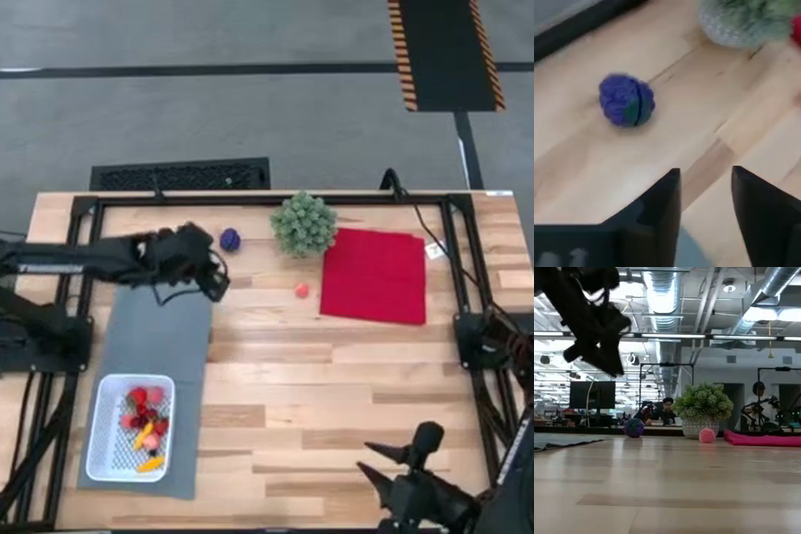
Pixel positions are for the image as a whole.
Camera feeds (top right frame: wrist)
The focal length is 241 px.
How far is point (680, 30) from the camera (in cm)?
29.9
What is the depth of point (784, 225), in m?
0.06
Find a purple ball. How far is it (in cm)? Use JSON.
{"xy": [626, 100], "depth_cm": 21.4}
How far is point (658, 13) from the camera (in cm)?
30.5
